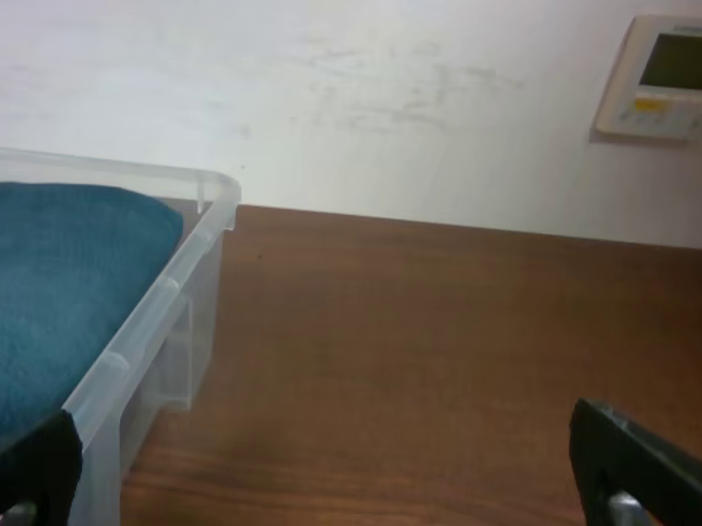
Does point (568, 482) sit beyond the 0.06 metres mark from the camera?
yes
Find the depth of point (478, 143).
59.7 centimetres
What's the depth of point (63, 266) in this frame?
22.8 centimetres
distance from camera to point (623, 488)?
7.5 centimetres
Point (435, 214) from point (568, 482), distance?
57.0 centimetres
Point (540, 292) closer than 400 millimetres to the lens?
no
